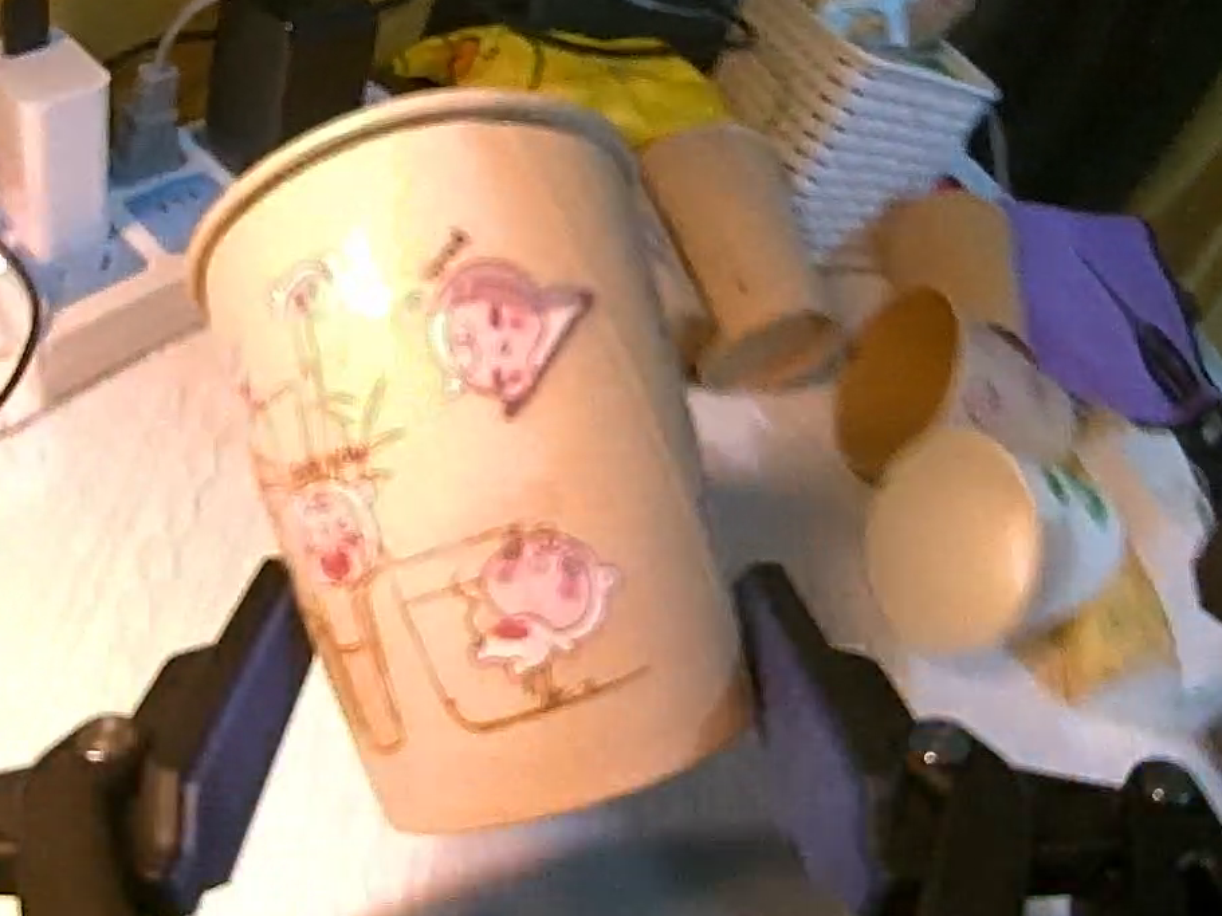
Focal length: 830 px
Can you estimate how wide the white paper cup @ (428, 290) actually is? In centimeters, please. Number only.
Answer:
5.7
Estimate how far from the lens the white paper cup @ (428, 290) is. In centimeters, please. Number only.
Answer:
9.6
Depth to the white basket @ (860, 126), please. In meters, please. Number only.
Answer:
0.325
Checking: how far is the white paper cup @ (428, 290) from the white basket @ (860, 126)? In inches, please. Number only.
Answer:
11.7
